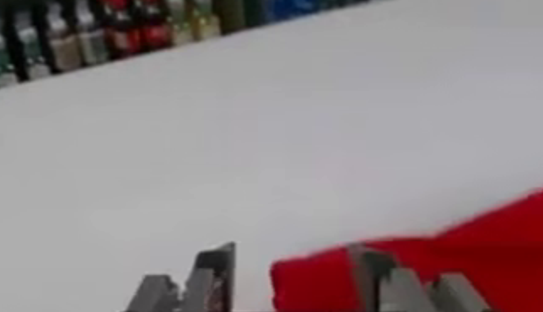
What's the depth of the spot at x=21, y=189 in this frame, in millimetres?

419 millimetres

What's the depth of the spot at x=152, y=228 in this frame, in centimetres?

37.7 centimetres

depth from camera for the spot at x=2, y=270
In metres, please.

0.355 metres

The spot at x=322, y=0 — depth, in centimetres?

146.4 centimetres

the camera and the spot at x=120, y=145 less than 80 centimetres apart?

yes

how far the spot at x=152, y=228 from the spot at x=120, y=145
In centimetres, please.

10.9 centimetres

